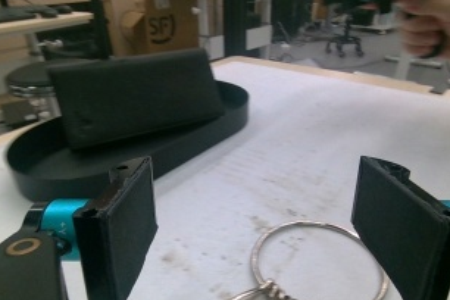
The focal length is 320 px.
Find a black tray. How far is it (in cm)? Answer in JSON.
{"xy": [38, 156], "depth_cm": 34.5}
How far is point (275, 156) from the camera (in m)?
0.341
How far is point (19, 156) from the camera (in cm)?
32.0
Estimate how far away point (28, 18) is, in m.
1.351
